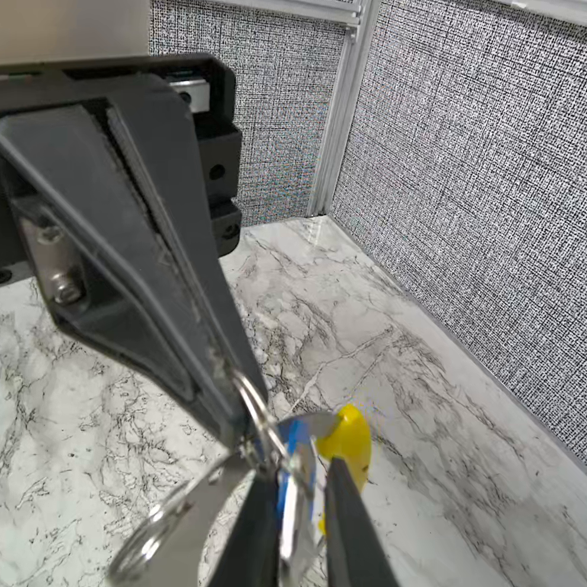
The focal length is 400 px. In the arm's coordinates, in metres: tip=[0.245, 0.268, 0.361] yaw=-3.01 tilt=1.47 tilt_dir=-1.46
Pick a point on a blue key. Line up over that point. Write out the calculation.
Blue key: at (294, 454)
Where the gripper would land: (301, 480)
Offset right in the image: about -0.004 m
Offset up in the image: about -0.002 m
Image right, in the arm's axes = (cos(yaw), sin(yaw)) = (cos(-3.01), sin(-3.01)) = (-0.991, -0.131)
Image up, in the arm's axes = (-sin(yaw), cos(yaw)) = (0.131, -0.991)
Move = offset right * image right + offset up * image up = -0.004 * (-0.991, -0.131) + (-0.002) * (0.131, -0.991) = (0.004, 0.003) m
Goal = tip + move = (0.245, 0.268) + (0.004, 0.003) = (0.249, 0.271) m
Distance to move = sqrt(0.004^2 + 0.003^2) = 0.005 m
Lined up to begin with (within 0.02 m)? 0.005 < 0.02, so yes
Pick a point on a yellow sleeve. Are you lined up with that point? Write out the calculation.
Yellow sleeve: at (349, 436)
Where the gripper would land: (301, 480)
Offset right in the image: about 0.017 m
Offset up in the image: about 0.020 m
Image right, in the arm's axes = (cos(yaw), sin(yaw)) = (cos(-3.01), sin(-3.01)) = (-0.991, -0.131)
Image up, in the arm's axes = (-sin(yaw), cos(yaw)) = (0.131, -0.991)
Move = offset right * image right + offset up * image up = 0.017 * (-0.991, -0.131) + 0.020 * (0.131, -0.991) = (-0.014, -0.022) m
Goal = tip + move = (0.245, 0.268) + (-0.014, -0.022) = (0.231, 0.246) m
Distance to move = sqrt((-0.014)^2 + (-0.022)^2) = 0.026 m
Lined up (within 0.02 m)? 0.026 >= 0.02, so no
